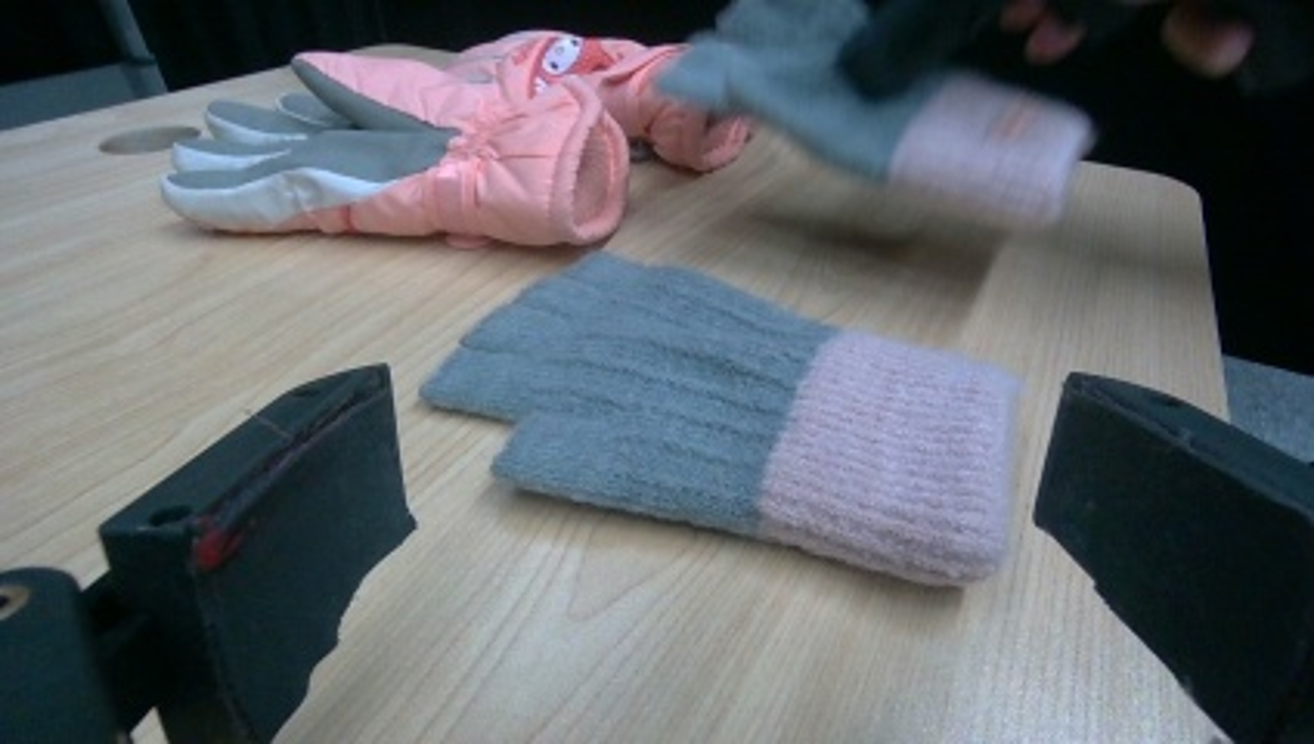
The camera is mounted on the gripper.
(1) Which one is closer to the lens, the pink glove near <695, 137> or the knitted glove near <717, 413>, in this image?
a: the knitted glove
b: the pink glove
Solution: a
(2) Looking at the pale pink ribbed cuff near <887, 485>, how wide is it?
a: 34 mm
b: 49 mm
Solution: b
(3) How far from the knitted glove near <717, 413> is the pale pink ribbed cuff near <887, 485>?
a: 79 mm
b: 46 mm
Solution: b
(4) How long is the knitted glove near <717, 413> at its longest point?
a: 241 mm
b: 384 mm
c: 151 mm
Solution: c
